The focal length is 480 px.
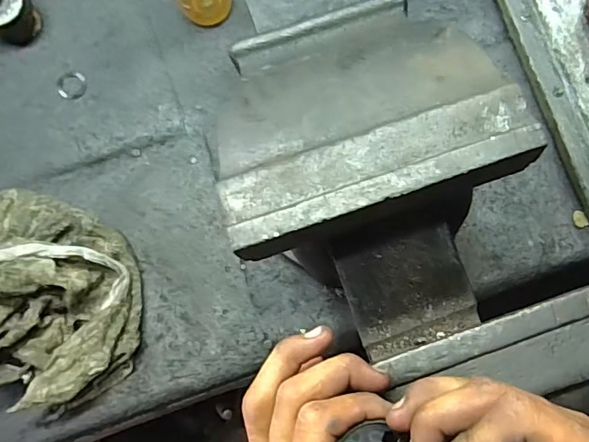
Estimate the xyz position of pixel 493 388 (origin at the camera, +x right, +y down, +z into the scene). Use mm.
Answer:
(89, 75, 195)

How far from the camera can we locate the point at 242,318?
561 millimetres

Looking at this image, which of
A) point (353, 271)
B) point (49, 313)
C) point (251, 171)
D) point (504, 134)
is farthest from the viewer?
point (49, 313)

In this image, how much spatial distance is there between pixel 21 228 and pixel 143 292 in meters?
0.132

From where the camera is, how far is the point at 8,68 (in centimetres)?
67.8

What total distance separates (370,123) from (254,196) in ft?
0.272

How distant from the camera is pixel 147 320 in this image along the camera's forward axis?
576 mm

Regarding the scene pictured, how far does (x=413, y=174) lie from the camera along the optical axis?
0.908ft

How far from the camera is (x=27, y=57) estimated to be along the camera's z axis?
0.678m

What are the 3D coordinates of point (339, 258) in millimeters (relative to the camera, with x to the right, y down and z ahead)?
(39, 32, 395)

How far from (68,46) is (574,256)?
655 mm

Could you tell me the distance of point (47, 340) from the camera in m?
0.555

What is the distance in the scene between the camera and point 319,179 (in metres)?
0.291

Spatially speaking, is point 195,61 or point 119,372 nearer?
point 119,372

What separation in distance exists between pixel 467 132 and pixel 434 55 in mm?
65

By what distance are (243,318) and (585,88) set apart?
1.561 ft

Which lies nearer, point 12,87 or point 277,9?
point 277,9

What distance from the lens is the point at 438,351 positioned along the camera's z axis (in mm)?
250

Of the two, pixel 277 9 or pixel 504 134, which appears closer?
pixel 504 134

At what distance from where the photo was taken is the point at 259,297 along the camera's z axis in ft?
1.836

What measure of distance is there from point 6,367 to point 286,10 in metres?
0.464

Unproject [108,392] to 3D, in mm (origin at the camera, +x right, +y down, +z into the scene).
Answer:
(-200, 194, 568)

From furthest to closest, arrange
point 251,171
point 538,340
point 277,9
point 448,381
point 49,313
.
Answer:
1. point 49,313
2. point 277,9
3. point 251,171
4. point 538,340
5. point 448,381
